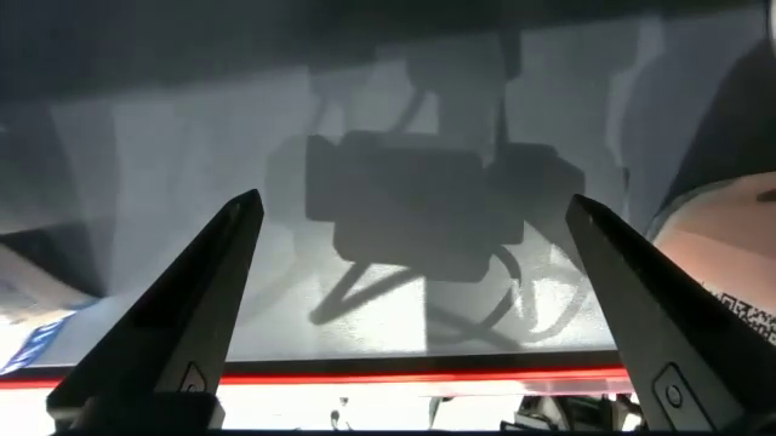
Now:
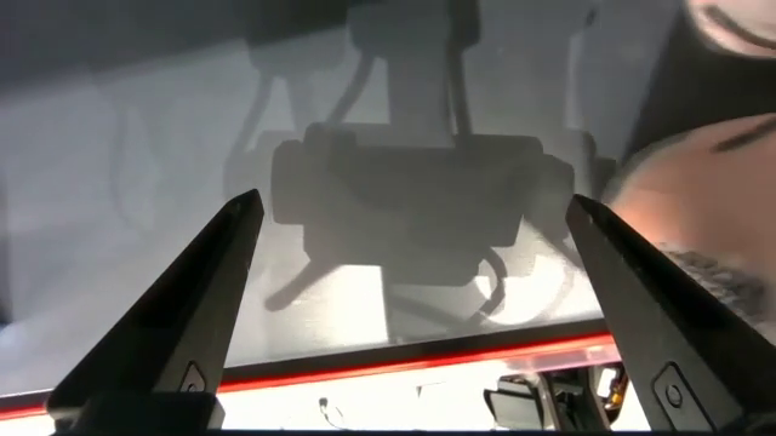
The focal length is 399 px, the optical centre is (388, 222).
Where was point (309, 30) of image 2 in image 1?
[375, 62]
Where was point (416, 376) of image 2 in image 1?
[441, 386]
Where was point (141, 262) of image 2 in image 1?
hidden
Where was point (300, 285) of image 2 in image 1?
[341, 289]
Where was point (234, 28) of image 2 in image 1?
[309, 55]
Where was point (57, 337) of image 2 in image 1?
hidden
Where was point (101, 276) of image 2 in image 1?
hidden
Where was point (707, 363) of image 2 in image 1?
on the gripper
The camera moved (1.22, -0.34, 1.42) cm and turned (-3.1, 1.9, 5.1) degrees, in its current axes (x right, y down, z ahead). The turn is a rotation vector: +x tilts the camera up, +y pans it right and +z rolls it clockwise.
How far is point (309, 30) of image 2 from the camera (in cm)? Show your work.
Match in image 1: (375, 62)
Lens distortion: small
With the camera's turn undone = (375, 62) rotated by (3.1, -1.9, -5.1) degrees = (346, 38)
Parallax in x = 346 - 309 = 37 px
Pixels from centre = 346 - 388 = -42 px
Depth = (focal length * move right - pixels from centre * move ahead) / parallax = (399 * 1.22 - (-42) * 1.42) / 37 = (486.78 - (-59.64)) / 37 = 546.42 / 37 = 14.8 cm
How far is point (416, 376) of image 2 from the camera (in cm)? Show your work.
Match in image 1: (441, 386)
Lens distortion: small
With the camera's turn undone = (441, 386) rotated by (3.1, -1.9, -5.1) degrees = (440, 356)
Parallax in x = 440 - 416 = 24 px
Pixels from centre = 440 - 388 = 52 px
Depth = (focal length * move right - pixels from centre * move ahead) / parallax = (399 * 1.22 - 52 * 1.42) / 24 = (486.78 - 73.84) / 24 = 412.94 / 24 = 17.2 cm
